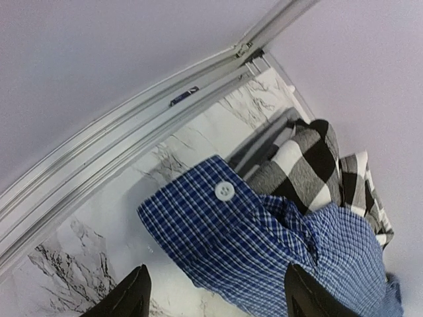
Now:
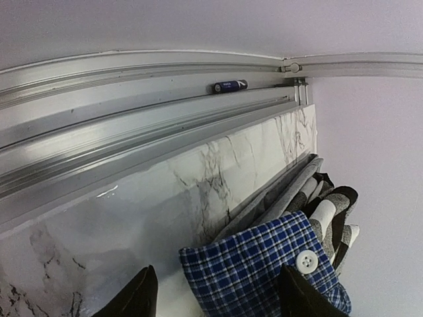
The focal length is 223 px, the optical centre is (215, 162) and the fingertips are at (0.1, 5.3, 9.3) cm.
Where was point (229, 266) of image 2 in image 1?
[162, 209]
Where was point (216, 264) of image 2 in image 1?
[153, 210]
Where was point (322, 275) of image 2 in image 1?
[242, 199]
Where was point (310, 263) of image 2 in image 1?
[228, 191]
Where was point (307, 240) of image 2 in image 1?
[222, 175]
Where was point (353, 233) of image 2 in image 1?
[359, 159]
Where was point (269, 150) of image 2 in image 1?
[223, 127]
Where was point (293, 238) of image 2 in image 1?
[208, 177]
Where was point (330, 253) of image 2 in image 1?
[316, 185]
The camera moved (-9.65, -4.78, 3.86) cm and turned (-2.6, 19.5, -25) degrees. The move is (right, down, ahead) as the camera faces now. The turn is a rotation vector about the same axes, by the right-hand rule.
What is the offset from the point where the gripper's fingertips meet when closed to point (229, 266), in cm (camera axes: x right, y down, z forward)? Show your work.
In image 1: (162, 209)
Lens distortion: noticeable, but triangulation still works here
Without the rotation = (162, 209) rotated by (2.6, -19.5, 25) degrees = (58, 157)
Disparity in x = 58 − 229 = -171 px
Pixels from centre = 58 − 215 = -157 px
Depth = (focal length × move right − pixels from centre × move ahead) ÷ disparity = (223 × (-9.65) − (-157) × 3.86) ÷ (-171) = (-2151.95 − (-606.02)) ÷ (-171) = -1545.93 ÷ (-171) = 9.0 cm
Right of the camera ≈ 0.6 cm
Down from the camera ≈ 4.5 cm
From the fingertips = (right, down, depth) − fingertips = (0.6, 4.5, 9.0) − (0.1, 5.3, 9.3) = (0.5, -0.8, -0.3) cm
Would the fingertips close on that exact spot? yes
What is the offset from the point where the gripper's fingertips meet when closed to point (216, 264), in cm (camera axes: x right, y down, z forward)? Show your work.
In image 1: (153, 210)
Lens distortion: small
Without the rotation = (153, 210) rotated by (2.6, -19.5, 25) degrees = (46, 153)
Disparity in x = 46 − 216 = -170 px
Pixels from centre = 46 − 215 = -169 px
Depth = (focal length × move right − pixels from centre × move ahead) ÷ disparity = (223 × (-9.65) − (-169) × 3.86) ÷ (-170) = (-2151.95 − (-652.34)) ÷ (-170) = -1499.61 ÷ (-170) = 8.8 cm
Right of the camera ≈ 0.0 cm
Down from the camera ≈ 4.3 cm
From the fingertips = (right, down, depth) − fingertips = (0.0, 4.3, 8.8) − (0.1, 5.3, 9.3) = (-0.1, -1.0, -0.5) cm
Would the fingertips close on that exact spot? maybe
